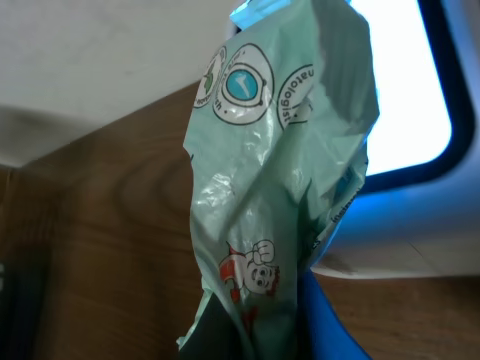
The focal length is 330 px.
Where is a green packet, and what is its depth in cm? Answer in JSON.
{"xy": [285, 113], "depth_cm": 7.1}
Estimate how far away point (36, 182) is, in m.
0.57
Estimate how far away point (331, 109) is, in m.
0.07
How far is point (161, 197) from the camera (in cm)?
29.5
